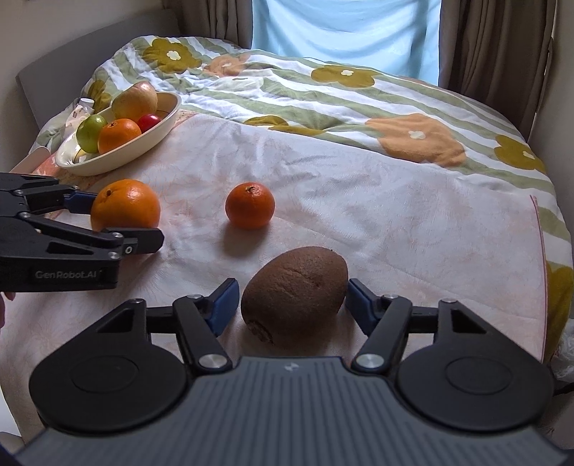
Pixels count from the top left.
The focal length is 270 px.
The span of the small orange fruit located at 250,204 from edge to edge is 3.7 centimetres.
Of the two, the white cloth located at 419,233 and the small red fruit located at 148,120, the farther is the small red fruit.
